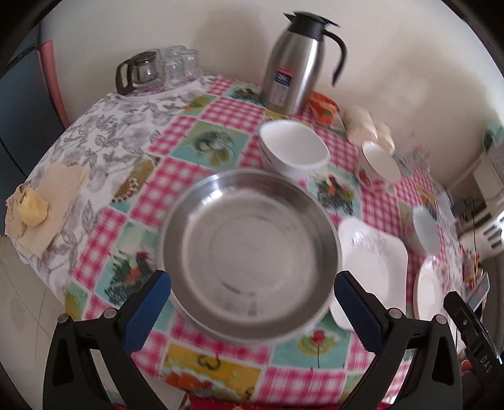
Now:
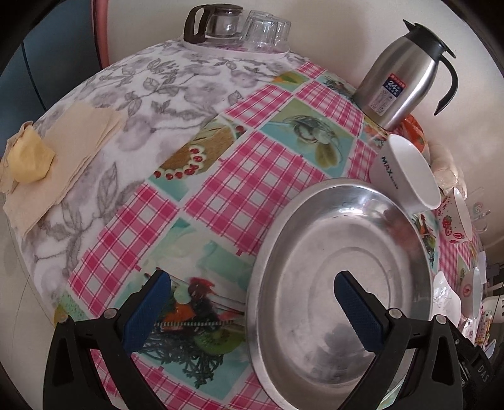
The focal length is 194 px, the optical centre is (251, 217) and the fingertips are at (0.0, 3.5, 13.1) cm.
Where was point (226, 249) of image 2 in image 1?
[154, 233]
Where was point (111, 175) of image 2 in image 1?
[88, 207]
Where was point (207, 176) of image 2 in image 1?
[140, 194]
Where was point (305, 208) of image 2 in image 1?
[190, 200]
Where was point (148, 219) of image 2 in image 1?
[112, 227]
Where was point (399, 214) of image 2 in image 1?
[281, 182]
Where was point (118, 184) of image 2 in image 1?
[93, 212]
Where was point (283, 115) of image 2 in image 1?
[188, 138]
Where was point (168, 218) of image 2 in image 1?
[122, 223]
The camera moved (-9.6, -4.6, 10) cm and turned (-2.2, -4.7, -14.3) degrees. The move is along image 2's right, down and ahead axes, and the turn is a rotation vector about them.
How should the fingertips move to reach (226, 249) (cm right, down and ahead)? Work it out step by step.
Match in image 1: (154, 233)
Lens distortion: too large to triangulate
Depth ≈ 15.6 cm
Right of the camera = (x − centre x) × depth ÷ focal length = (226 − 251) × 15.6 ÷ 194 = -2.0 cm
Down from the camera = (y − centre y) × depth ÷ focal length = (249 − 217) × 15.6 ÷ 194 = 2.6 cm
Offset = (right, down, depth) − fingertips = (-2.0, 2.6, 15.6) − (0.0, 3.5, 13.1) = (-2.0, -0.9, 2.5) cm
If I closed now, would that point be between the fingertips? no
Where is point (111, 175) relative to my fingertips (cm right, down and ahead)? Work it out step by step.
Match in image 1: (88, 207)
Lens distortion: too large to triangulate
Depth ≈ 15.6 cm
Right of the camera ≈ -14.2 cm
Down from the camera ≈ -4.2 cm
Offset = (right, down, depth) − fingertips = (-14.2, -4.2, 15.6) − (0.0, 3.5, 13.1) = (-14.2, -7.7, 2.5) cm
If I closed now, would that point be between the fingertips? no
